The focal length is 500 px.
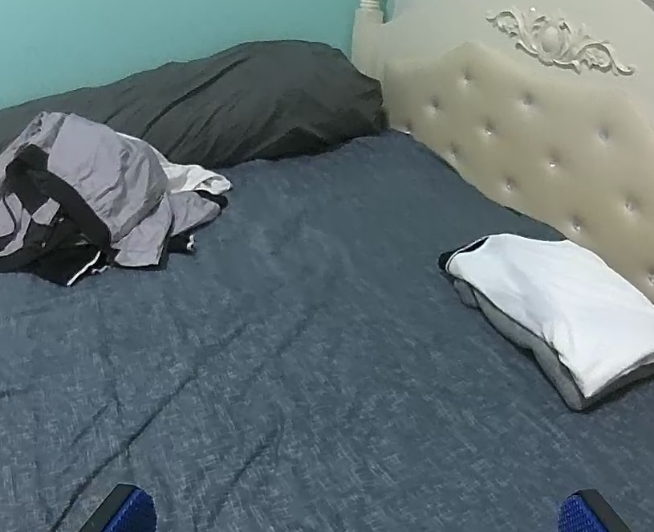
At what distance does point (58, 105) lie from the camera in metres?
1.050

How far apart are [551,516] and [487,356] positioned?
0.259 meters

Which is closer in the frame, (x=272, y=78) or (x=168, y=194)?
(x=168, y=194)

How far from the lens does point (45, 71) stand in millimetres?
1089

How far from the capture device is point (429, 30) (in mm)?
1188

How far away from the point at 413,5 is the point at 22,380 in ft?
4.125

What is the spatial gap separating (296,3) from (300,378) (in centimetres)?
118.6

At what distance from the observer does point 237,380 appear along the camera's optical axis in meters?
0.599

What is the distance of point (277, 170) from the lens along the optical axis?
3.838 feet

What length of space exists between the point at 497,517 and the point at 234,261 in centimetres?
58.5

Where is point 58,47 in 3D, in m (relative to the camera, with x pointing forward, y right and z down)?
(1.079, -0.707, -0.604)

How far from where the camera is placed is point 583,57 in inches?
31.69

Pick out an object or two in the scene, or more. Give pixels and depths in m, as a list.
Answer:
- dark bolster [0, 135]: 0.933 m
- headboard [579, 149]: 0.857 m
- bed [274, 438]: 0.527 m

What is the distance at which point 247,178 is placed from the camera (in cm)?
113.3

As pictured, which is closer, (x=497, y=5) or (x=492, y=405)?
(x=492, y=405)

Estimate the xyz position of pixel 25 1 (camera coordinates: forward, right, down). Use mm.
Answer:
(972, -781, -719)

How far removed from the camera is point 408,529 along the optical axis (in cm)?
42.1

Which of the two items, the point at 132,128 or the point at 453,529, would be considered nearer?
the point at 453,529
